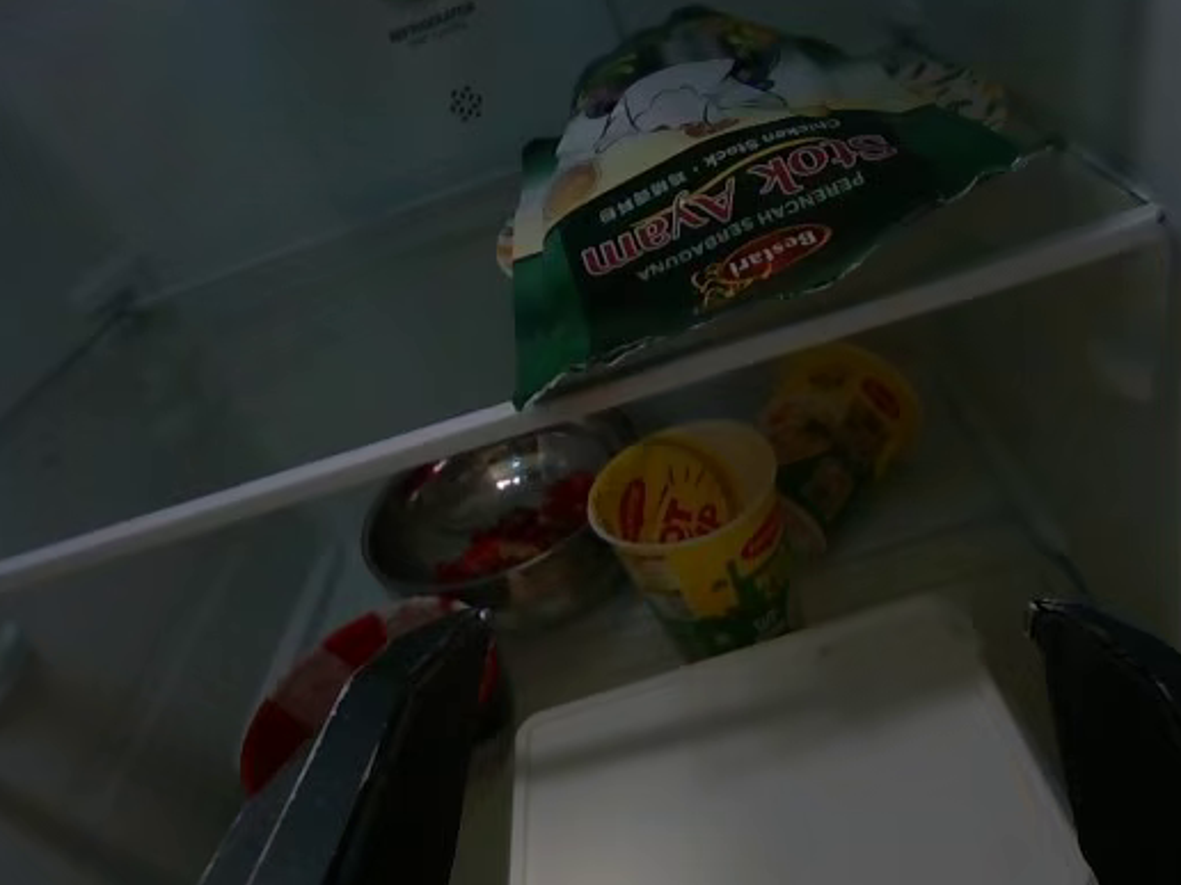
real length of the yellow cup located at (717, 584): 10.7 cm
the yellow cup located at (717, 584) physical width: 7.1 cm
the yellow cup located at (717, 584) z-depth: 40.5 cm
